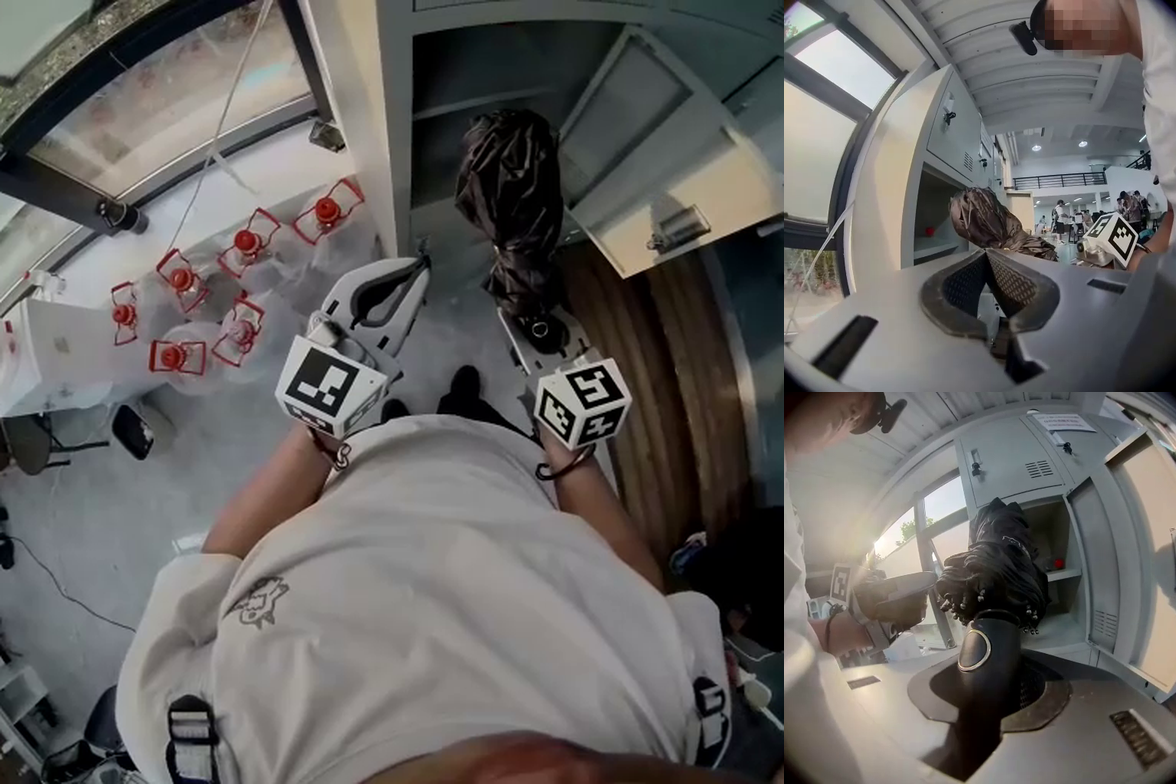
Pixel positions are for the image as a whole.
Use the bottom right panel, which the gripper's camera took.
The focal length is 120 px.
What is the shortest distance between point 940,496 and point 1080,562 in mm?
1697

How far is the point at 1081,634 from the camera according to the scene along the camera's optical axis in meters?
0.28

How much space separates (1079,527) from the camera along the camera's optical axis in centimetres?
21.0

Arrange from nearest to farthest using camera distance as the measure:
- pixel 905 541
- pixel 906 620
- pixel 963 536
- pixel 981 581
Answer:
pixel 981 581
pixel 906 620
pixel 963 536
pixel 905 541

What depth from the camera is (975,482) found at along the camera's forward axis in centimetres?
29.7

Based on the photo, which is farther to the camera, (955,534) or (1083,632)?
(955,534)

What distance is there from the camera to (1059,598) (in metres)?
0.59

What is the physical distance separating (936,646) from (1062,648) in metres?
1.66

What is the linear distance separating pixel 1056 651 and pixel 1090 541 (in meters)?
0.33

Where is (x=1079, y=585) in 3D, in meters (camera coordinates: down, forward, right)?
(-0.009, 0.302, 0.327)

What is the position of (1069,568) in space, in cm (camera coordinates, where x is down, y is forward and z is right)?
(-7.7, 36.6, 34.2)

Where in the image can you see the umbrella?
(996, 569)

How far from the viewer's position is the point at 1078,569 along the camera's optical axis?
27.5cm

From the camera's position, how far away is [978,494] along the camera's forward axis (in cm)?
30.1

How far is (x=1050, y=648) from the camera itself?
29.0cm

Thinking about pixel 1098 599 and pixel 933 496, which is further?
pixel 933 496

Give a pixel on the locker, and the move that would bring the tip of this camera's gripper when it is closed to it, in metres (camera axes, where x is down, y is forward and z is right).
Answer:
[1096, 622], offset (0.042, 0.105, 0.303)

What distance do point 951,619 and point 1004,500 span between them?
1.39 metres

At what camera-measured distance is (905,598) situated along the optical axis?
17.0 centimetres
